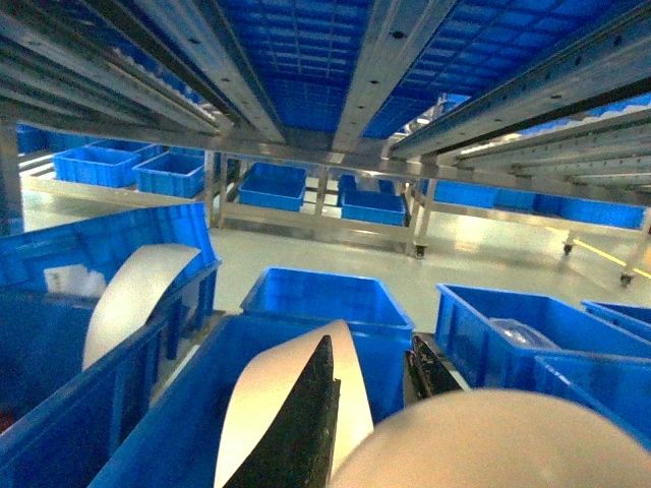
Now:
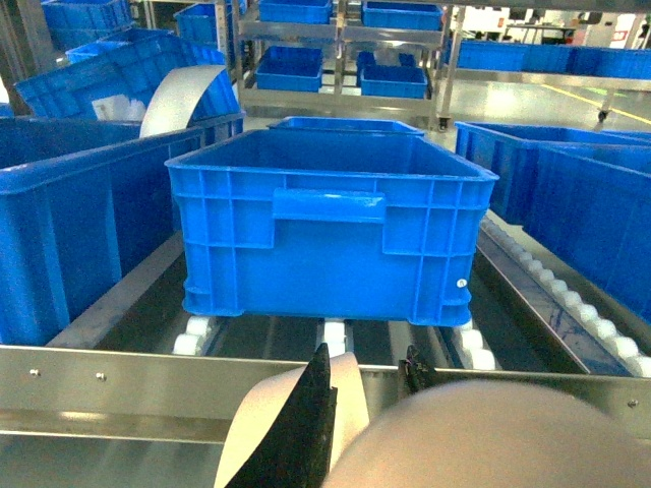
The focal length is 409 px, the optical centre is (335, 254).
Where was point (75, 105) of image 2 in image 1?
[25, 272]
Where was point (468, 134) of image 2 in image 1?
[452, 306]
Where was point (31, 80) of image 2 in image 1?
out of view
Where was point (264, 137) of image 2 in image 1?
[238, 325]
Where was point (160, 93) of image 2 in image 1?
[123, 273]
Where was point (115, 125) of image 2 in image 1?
[63, 307]
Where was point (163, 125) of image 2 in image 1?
[121, 317]
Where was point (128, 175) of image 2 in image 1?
[49, 440]
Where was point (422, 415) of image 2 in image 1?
on the gripper
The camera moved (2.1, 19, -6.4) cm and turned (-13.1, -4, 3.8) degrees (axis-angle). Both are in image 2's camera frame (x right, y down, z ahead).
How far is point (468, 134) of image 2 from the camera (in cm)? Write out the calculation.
Match in image 1: (452, 306)
Lens distortion: small
Without the rotation = (452, 306) rotated by (13.1, 4, -3.8) degrees = (484, 203)
Shift in y = 203 − 134 = 69 px
Pixels from centre = 203 − 254 = -51 px
Depth = (focal length × move down − pixels from centre × move ahead) / shift = (409 × 19 − (-51) × (-6.4)) / 69 = (7771 − 326.4) / 69 = 7444.6 / 69 = 107.9 cm
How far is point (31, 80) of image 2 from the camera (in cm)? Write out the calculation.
Match in image 1: out of view, so can't triangulate
Depth by eye ≈ 74.2 cm
